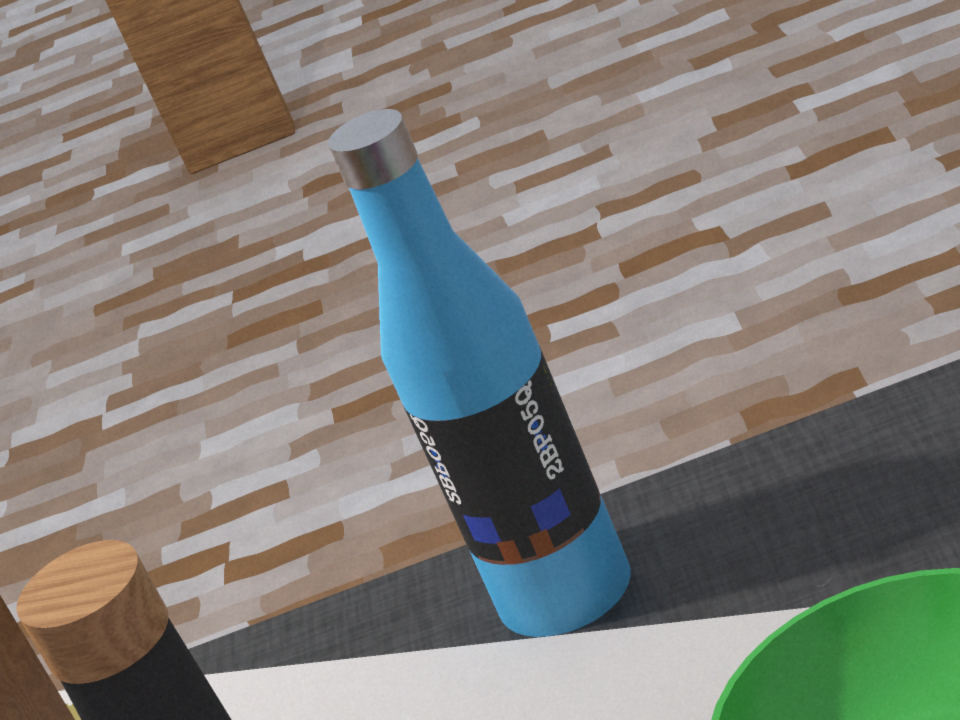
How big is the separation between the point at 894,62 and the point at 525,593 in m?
2.236

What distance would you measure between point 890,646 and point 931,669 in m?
0.017

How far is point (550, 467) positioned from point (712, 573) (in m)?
0.089

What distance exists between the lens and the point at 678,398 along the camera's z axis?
8.310 feet

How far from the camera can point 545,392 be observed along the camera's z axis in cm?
88.9

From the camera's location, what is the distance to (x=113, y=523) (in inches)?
108.33

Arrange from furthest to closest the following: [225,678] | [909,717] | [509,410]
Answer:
[225,678] > [509,410] > [909,717]

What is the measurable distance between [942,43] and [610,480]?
3.093ft

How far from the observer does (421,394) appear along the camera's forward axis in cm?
87.3

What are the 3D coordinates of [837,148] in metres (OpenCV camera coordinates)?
(0.463, -0.274, 2.887)

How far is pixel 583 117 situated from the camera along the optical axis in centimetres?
323.6

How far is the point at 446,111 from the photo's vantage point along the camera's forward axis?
342.7cm

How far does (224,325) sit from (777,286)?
2.734 feet

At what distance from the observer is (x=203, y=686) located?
0.521 m

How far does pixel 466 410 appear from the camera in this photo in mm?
872

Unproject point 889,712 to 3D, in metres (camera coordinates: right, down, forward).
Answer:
(0.150, 0.129, 0.815)

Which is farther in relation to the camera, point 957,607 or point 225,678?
point 225,678

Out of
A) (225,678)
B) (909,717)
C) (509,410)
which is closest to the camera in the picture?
(909,717)

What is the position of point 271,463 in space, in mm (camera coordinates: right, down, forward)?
(-256, 127, 2736)

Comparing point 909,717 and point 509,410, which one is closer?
point 909,717

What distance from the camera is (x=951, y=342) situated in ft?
7.980

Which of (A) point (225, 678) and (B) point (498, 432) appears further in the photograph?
(A) point (225, 678)
